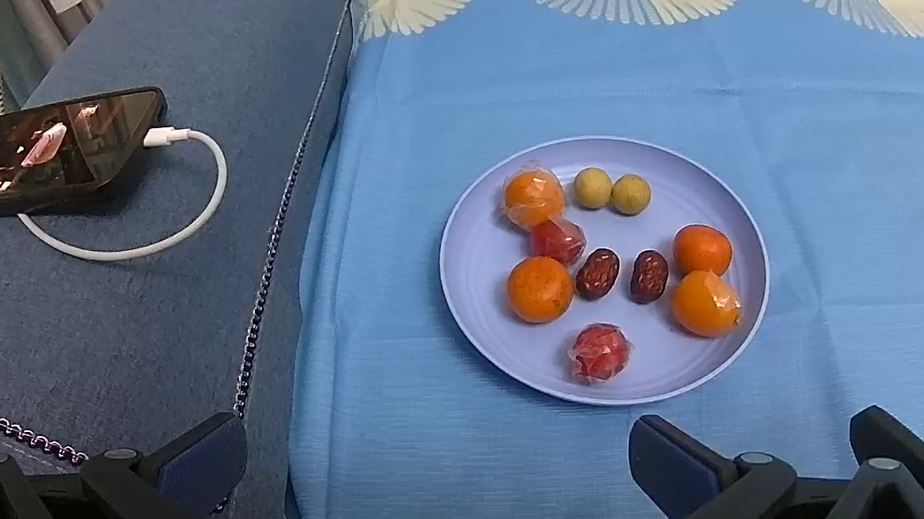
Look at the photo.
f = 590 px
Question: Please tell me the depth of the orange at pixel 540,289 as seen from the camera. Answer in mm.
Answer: The camera is 324 mm from the orange at pixel 540,289.

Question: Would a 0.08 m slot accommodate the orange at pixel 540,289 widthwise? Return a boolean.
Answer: true

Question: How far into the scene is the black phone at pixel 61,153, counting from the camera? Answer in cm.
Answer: Roughly 24 cm from the viewpoint.

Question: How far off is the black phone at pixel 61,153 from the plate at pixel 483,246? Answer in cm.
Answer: It comes to 25 cm.

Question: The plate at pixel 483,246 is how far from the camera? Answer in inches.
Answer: Looks like 15 in.

